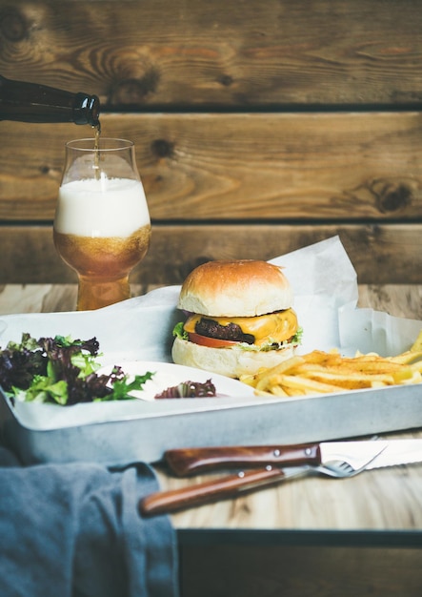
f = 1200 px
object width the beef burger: 10 centimeters
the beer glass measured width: 9 centimeters
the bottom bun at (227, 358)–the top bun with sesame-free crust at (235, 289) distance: 6 centimeters
